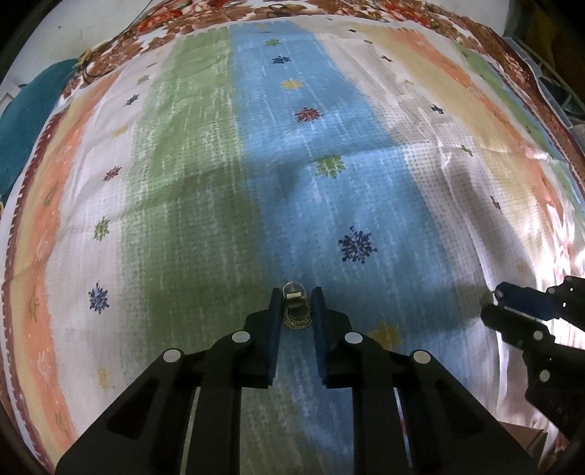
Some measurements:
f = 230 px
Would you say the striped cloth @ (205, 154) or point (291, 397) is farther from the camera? The striped cloth @ (205, 154)
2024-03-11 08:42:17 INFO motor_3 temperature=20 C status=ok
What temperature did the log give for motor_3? The log gave a temperature of 20 C for motor_3.
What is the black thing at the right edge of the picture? It looks like part of another black robot gripper or arm, with visible screws and joints.
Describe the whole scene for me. A black two-fingered gripper reaches in from the bottom over a cloth with green, blue, white and orange stripes and small flower-like or starburst prints. A small shiny object is at the tips of its fingers. Another black mechanical part comes in from the right, and the cloth has a patterned reddish-brown border.
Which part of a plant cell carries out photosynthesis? The chloroplast
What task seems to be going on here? A gripper seems to be picking up or handling a small, shiny object over a cloth.
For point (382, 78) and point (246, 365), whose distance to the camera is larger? Point (382, 78)
